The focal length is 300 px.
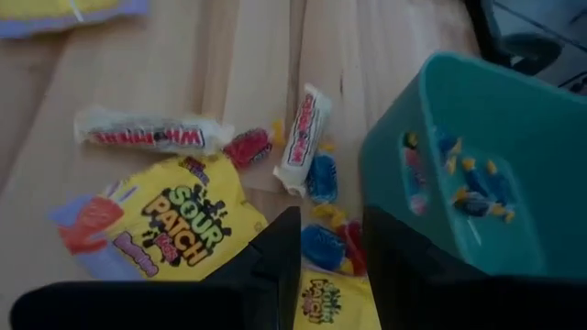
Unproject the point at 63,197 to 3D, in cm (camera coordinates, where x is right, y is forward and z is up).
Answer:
(-11.2, 14.2, -1.5)

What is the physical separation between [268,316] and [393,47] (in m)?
0.30

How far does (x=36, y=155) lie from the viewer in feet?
0.47

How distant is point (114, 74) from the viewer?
6.87 inches

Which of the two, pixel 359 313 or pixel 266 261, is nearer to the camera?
pixel 266 261

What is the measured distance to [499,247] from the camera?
9.59 inches

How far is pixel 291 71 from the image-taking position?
0.23 m

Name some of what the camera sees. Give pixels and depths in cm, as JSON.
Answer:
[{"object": "teal bin", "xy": [463, 174], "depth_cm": 25.7}]

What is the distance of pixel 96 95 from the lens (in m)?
0.17

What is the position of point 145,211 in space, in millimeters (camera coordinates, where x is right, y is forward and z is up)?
(-72, 141, -21)

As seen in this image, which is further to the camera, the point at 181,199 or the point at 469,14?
the point at 469,14

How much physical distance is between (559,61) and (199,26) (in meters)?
0.44

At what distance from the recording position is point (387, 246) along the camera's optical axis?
7.7cm

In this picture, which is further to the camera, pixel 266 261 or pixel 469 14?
pixel 469 14

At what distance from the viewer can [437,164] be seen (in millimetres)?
137

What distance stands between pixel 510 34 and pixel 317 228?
1.139 ft

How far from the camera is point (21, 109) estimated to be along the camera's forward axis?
14.9 centimetres

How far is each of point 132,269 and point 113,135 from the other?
0.07m
